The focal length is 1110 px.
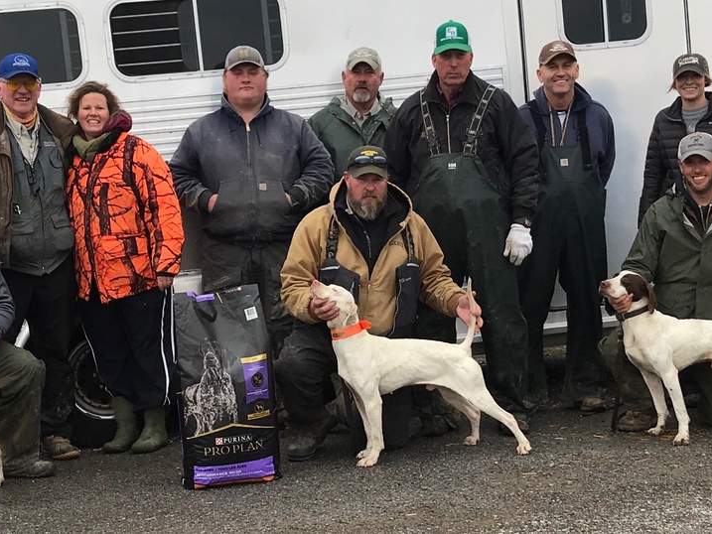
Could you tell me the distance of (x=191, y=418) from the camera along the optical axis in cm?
488

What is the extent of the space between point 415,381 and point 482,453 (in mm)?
514

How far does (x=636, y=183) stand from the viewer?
21.0 feet

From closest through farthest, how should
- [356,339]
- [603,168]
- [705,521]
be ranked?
1. [705,521]
2. [356,339]
3. [603,168]

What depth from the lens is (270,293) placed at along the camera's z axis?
5816 millimetres

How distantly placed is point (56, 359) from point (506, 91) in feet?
9.45

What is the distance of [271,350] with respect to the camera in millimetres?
5211

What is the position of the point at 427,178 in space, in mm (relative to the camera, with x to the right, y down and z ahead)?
(362, -450, 5611)

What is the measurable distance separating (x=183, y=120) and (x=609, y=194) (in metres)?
2.47

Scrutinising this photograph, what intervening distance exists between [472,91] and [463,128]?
19 centimetres

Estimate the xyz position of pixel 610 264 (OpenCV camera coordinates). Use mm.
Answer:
(1485, -15, 6499)

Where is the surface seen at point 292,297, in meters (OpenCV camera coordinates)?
(-0.30, 0.14, 5.14)

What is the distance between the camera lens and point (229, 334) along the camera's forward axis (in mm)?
4989

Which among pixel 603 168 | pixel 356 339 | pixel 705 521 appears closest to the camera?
pixel 705 521

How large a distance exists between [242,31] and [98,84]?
90cm

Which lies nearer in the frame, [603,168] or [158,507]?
[158,507]

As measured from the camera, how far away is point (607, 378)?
6.23 m

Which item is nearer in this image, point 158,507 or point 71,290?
point 158,507

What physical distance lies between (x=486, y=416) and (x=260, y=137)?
1939 mm

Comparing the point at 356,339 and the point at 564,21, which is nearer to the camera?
the point at 356,339

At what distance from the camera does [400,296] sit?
5268mm

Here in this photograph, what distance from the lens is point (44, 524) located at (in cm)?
455

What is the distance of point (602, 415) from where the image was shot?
234 inches
